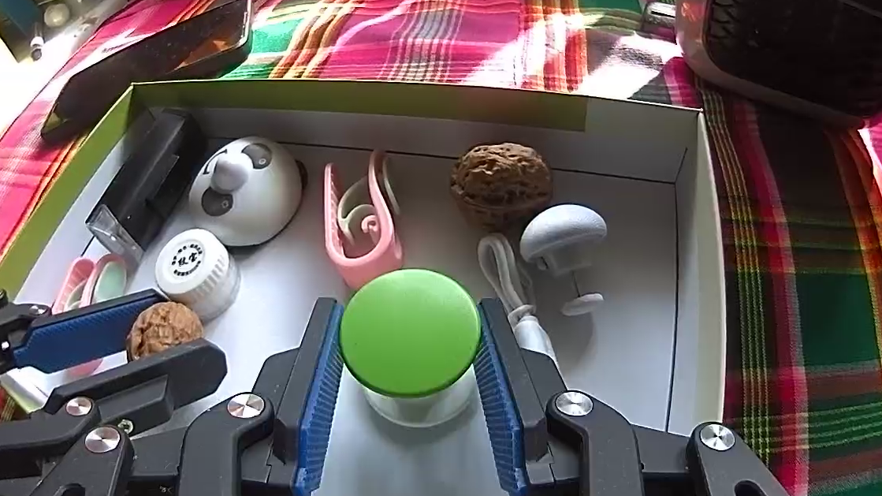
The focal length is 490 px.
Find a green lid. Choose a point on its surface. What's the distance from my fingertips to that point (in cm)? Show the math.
Where the fingertips would meet: pixel (407, 325), depth ≈ 12.9 cm
Green lid: pixel (408, 329), depth ≈ 10.8 cm
Ahead = object depth - fingertip depth = 10.8 - 12.9 = -2.1 cm
Right of the fingertips ≈ 0.0 cm
Down from the fingertips ≈ -0.5 cm
Distance = √(ahead² + right² + down²) = √((-2.1)² + 0.0² + (-0.5)²) = 2.2 cm
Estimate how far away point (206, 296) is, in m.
0.147
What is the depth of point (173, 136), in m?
0.186
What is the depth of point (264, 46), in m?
0.264
